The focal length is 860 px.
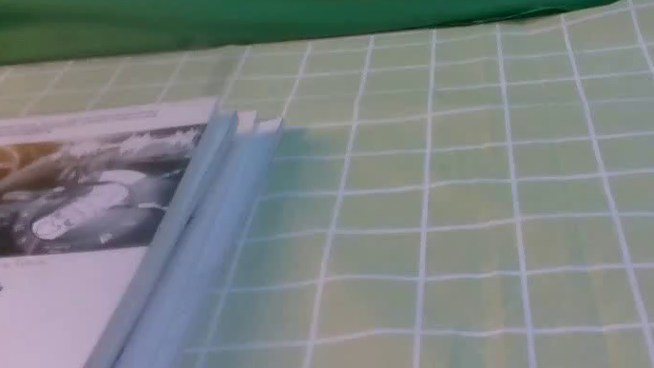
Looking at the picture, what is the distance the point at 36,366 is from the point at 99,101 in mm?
304

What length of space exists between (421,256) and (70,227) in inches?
6.19

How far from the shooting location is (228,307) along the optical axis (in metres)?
0.396

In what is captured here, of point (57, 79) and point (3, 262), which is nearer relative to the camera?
point (3, 262)

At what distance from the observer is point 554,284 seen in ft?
1.185

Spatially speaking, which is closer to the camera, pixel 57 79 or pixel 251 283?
pixel 251 283

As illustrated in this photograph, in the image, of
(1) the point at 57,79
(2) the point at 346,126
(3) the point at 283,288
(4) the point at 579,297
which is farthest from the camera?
(1) the point at 57,79

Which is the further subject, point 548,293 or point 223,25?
point 223,25

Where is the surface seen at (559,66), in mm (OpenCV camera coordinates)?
(143, -73, 520)

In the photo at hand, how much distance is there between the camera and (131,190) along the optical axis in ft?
1.370

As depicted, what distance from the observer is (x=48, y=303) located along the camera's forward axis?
358 mm

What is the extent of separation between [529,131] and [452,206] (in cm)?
7.8

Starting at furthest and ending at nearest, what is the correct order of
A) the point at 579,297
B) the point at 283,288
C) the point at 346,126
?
the point at 346,126, the point at 283,288, the point at 579,297

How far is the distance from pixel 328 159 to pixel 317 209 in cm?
4.8

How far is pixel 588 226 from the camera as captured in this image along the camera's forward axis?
0.388 meters

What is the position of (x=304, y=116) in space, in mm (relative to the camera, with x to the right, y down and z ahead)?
(-14, -41, 531)

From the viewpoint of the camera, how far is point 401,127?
497 mm

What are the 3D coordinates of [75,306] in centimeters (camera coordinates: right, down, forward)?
(-9.8, 4.8, 35.3)

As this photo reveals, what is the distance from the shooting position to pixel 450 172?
1.475ft

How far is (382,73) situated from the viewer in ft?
1.830

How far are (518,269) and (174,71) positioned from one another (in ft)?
1.091

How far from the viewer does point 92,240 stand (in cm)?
39.0

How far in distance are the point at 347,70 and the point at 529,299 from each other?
255 mm
